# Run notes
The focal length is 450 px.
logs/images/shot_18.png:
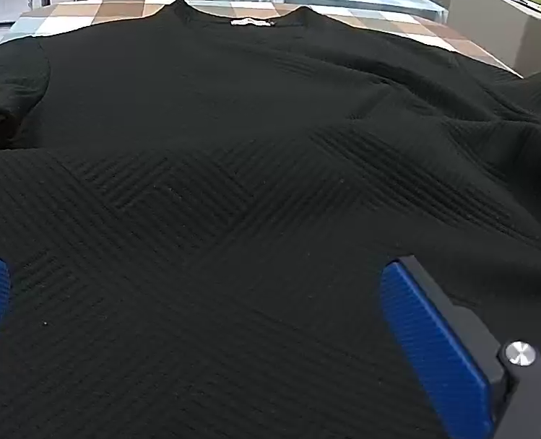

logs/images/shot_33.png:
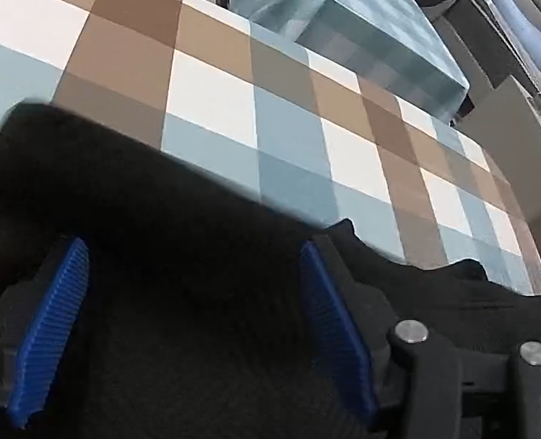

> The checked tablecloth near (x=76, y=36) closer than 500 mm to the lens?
yes
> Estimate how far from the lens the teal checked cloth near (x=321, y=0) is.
853 mm
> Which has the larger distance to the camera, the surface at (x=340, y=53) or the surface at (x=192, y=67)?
the surface at (x=340, y=53)
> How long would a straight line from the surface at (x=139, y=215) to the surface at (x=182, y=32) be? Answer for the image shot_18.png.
386 mm
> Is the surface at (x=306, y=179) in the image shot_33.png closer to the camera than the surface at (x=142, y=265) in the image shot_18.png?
no
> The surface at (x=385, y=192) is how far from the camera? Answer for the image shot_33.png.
365 mm
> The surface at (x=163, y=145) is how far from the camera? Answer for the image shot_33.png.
244 mm
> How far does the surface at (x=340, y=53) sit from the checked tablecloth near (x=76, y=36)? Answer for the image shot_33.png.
833 mm
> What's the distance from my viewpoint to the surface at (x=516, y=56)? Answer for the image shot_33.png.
2073 mm
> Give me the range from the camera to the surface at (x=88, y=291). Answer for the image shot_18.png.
246 mm
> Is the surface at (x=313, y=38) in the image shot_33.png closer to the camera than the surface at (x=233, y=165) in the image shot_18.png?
no
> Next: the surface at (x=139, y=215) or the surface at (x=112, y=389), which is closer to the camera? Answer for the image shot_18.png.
the surface at (x=112, y=389)
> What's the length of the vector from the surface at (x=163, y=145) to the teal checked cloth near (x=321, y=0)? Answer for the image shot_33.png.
756 mm
